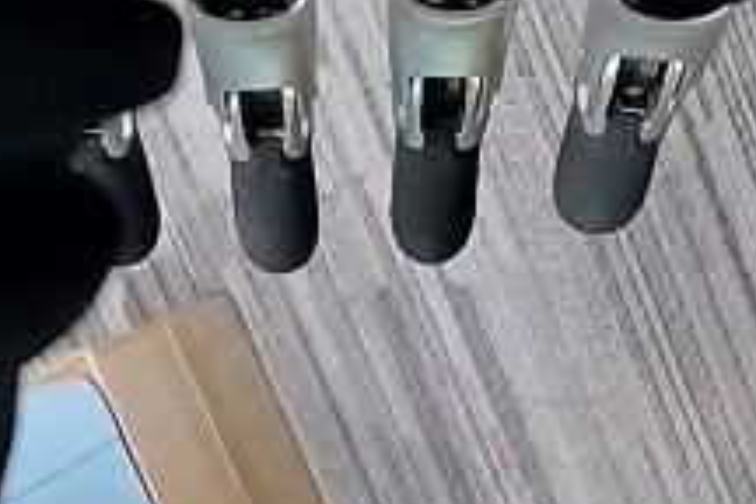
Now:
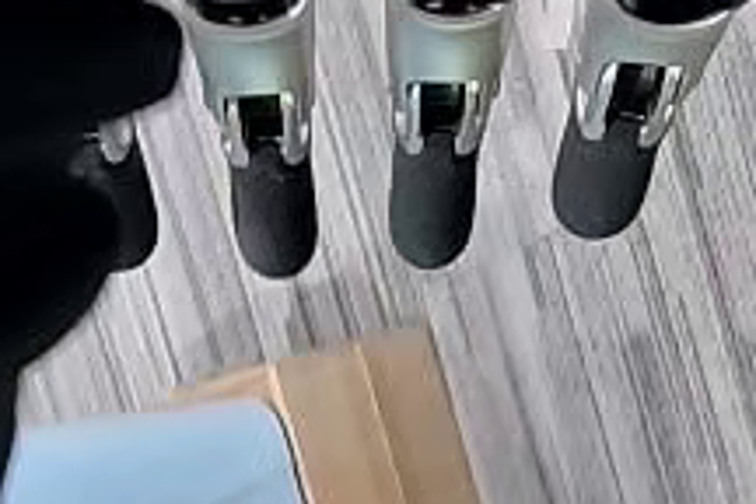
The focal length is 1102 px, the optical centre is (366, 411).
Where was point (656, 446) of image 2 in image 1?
[409, 378]
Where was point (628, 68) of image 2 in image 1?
on the gripper
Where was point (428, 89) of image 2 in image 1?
on the gripper
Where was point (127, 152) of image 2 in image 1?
on the gripper
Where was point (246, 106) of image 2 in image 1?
on the gripper
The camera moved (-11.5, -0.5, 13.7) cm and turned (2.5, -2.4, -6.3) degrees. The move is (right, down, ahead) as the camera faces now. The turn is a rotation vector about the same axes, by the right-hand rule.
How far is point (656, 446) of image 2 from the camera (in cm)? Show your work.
Match in image 1: (409, 378)
Lens distortion: small
Without the rotation = (409, 378) rotated by (-2.5, 2.4, 6.3) degrees = (456, 433)
Shift in x = 456 − 656 = -200 px
Pixels from centre = 456 − 366 = 90 px
Depth = (focal length × move right − pixels from centre × move ahead) / shift = (1102 × (-11.5) − 90 × 13.7) / (-200) = (-12673 − 1233) / (-200) = -13906 / (-200) = 69.5 cm
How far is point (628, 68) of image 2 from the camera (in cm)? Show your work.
Match in image 1: it moves with the camera, so can't triangulate
Depth ≈ 13.2 cm
